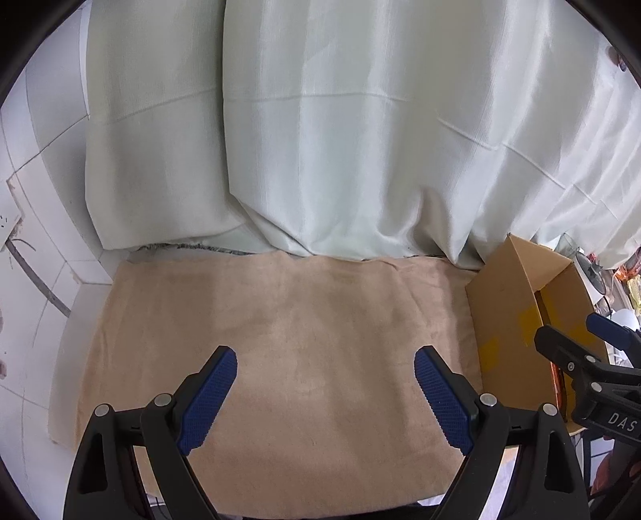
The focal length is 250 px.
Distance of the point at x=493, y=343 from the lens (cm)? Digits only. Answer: 33.3
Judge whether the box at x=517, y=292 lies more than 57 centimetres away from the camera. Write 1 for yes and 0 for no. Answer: 0
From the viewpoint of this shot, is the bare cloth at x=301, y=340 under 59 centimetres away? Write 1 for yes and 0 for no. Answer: 1
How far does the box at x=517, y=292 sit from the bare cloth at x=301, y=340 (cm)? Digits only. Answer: 34.8
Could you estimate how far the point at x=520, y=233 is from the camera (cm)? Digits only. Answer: 41.2
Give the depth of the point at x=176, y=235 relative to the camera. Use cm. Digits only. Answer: 38.3
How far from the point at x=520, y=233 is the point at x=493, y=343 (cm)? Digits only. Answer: 27.3
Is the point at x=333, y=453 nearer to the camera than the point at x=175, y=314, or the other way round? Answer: point at x=333, y=453
